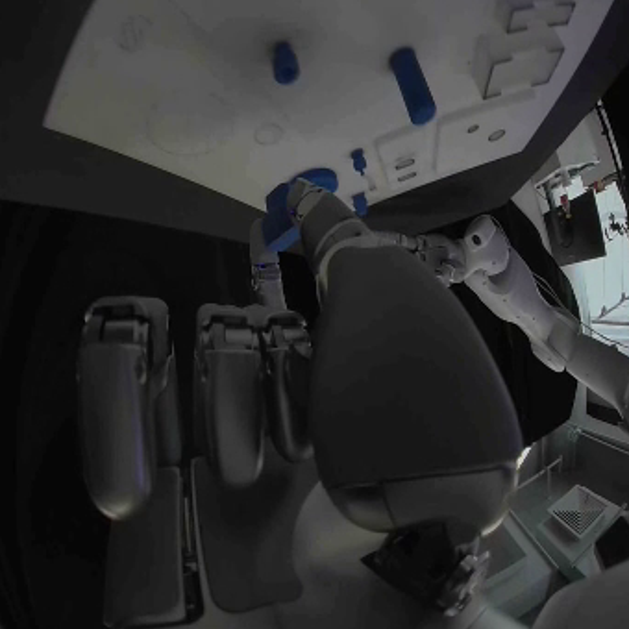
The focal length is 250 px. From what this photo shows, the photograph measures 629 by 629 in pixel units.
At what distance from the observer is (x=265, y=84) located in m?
0.114

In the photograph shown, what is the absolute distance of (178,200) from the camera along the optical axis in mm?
233

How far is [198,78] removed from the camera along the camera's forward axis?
0.355 ft

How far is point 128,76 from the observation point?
0.086 metres

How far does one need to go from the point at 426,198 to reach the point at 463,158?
15.6cm

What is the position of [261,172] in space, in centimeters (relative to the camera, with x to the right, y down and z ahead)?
(-5.3, -11.2, 22.6)

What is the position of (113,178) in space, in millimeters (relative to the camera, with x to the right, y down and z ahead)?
(-179, -91, 162)

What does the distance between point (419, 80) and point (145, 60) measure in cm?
15.1

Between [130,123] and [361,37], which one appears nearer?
[361,37]

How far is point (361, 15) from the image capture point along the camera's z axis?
82mm

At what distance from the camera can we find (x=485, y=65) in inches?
4.34

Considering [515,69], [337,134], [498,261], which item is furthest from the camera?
[498,261]

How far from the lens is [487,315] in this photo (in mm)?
1169

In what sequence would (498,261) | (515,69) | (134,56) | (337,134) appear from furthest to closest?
(498,261) > (337,134) > (515,69) > (134,56)

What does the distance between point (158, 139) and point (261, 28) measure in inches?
4.28

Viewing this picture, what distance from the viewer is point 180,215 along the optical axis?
0.266m

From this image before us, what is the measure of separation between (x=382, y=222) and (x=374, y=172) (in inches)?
10.31

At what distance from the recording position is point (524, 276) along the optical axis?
1.318ft

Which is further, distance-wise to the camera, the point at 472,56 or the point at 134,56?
the point at 472,56

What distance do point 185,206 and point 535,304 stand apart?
65.6 cm

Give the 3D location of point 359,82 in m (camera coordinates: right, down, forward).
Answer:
(0.029, -0.116, 0.126)

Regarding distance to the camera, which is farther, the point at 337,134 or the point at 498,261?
the point at 498,261

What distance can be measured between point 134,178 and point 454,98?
0.965 ft
